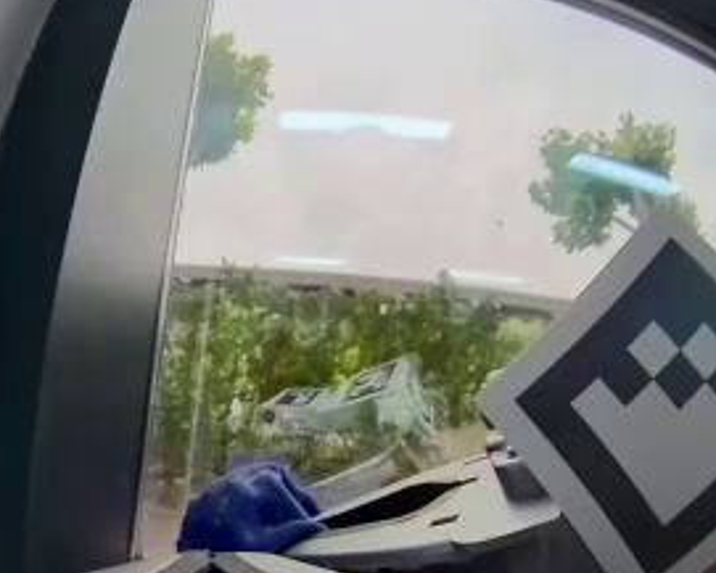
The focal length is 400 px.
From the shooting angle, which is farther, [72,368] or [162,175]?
[162,175]

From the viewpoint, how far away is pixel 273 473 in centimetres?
16.7

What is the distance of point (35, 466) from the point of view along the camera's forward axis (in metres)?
0.088

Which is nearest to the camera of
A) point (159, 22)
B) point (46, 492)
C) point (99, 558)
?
point (46, 492)

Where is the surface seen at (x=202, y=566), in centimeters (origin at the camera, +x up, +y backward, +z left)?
(-7.2, -8.2, 3.5)

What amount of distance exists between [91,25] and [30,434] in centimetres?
17.7

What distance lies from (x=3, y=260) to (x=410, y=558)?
0.167 meters

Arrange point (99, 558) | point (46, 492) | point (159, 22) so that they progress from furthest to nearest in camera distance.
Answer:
point (159, 22)
point (99, 558)
point (46, 492)

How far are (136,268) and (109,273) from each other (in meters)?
0.032

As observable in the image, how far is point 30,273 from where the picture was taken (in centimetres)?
10.2

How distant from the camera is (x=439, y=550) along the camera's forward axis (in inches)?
4.18

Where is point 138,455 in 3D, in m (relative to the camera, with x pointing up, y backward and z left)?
(-0.096, -0.187, 0.119)

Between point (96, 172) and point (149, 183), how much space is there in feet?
0.209

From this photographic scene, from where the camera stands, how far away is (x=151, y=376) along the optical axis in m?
0.206

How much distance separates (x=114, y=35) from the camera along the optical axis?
139 millimetres

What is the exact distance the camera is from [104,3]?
0.475 feet

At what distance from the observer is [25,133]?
0.117 meters

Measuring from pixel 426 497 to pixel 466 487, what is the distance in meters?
0.029

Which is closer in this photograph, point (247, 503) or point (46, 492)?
point (46, 492)

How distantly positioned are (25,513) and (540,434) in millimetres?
142

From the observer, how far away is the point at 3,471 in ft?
0.267

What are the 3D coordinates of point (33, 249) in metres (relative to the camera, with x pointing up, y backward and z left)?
(0.017, -0.104, 0.106)

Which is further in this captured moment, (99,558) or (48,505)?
(99,558)
